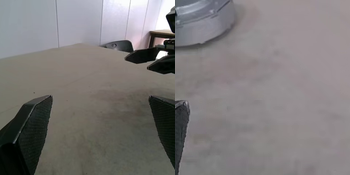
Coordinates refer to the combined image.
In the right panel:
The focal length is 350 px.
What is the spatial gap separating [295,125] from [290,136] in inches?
0.44

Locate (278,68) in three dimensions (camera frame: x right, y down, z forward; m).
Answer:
(0.014, -0.017, 0.307)

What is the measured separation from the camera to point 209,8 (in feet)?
1.174

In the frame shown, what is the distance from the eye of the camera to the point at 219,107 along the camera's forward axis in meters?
0.280

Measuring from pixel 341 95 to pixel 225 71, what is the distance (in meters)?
0.108

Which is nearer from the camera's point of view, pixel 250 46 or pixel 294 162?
pixel 294 162

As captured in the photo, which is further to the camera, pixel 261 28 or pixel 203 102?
pixel 261 28

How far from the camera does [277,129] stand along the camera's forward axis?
9.71 inches

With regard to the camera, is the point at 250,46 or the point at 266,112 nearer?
the point at 266,112

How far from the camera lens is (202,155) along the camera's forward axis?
0.792ft

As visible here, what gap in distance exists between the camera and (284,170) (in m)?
0.217

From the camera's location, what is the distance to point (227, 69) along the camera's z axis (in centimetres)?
32.0

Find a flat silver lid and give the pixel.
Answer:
(186, 2)

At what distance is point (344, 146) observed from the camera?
222 millimetres

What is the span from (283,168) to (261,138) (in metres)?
0.032

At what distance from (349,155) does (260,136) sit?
63 mm

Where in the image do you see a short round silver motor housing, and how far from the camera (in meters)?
(189,30), 0.350 meters

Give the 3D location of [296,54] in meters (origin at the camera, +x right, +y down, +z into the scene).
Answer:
(0.032, -0.030, 0.319)

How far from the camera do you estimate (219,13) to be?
0.355 metres
